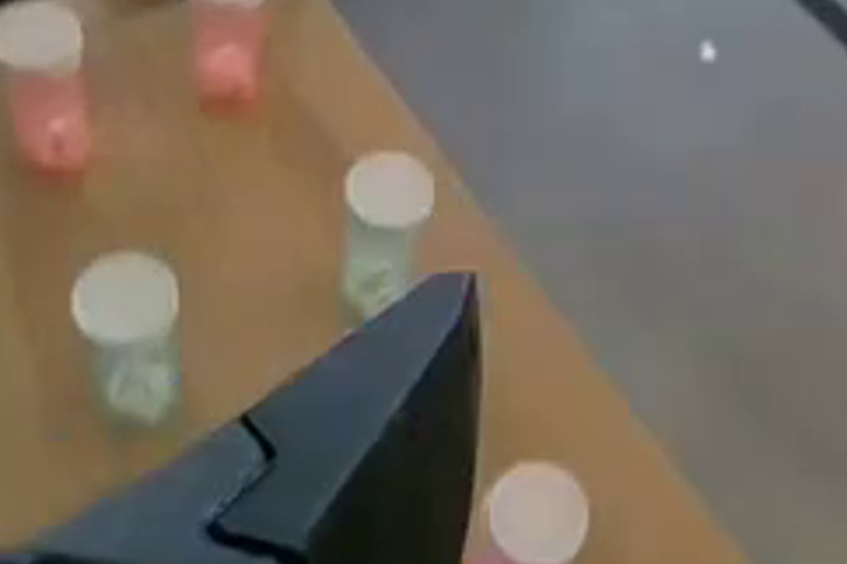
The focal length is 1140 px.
How wide should I open the fingers to get around the white cap at <127, 282> in centimetres? Round it. Digits only.

3

how far the white cap at <127, 282> from the pink bottle at <33, 36>
(Unit: centimetres) Round it. Digits only.

9

Depth to the pink bottle at <33, 36>, please. (Unit: centimetres) Round it. Digits only.

34

